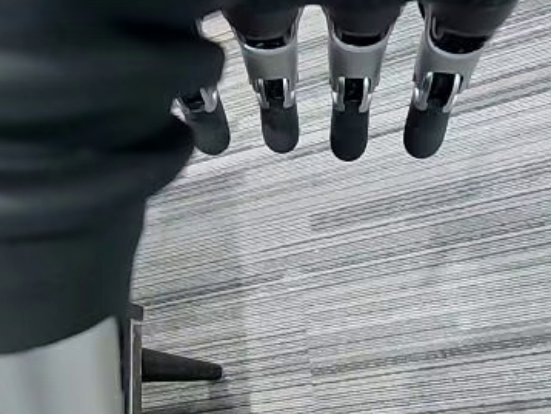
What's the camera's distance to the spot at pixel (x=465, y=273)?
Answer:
Approximately 0.60 metres.
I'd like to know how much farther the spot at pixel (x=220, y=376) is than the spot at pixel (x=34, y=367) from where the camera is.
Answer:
Approximately 0.58 metres.
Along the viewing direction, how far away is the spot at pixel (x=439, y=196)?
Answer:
Approximately 0.66 metres.
